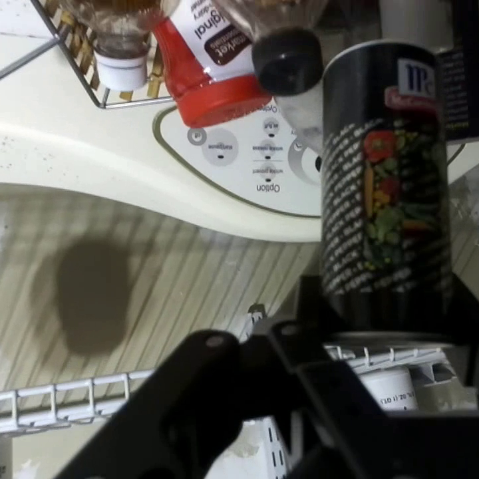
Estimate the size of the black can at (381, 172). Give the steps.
Physical size: about 9.2 cm
Opposite edges: (376, 41), (389, 343)
Size in the image = sqrt((389 - 376)^2 + (343 - 41)^2) = 302 px
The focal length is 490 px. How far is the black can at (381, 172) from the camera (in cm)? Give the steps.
Distance from the camera = focal length * physical size / size in the image = 490 * 9.2 / 302 = 14.9 cm
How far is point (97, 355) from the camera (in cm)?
67.8
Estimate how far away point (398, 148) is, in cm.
14.2
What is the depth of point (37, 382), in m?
0.647
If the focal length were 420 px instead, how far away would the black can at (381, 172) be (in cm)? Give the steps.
Distance from the camera = focal length * physical size / size in the image = 420 * 9.2 / 302 = 12.8 cm
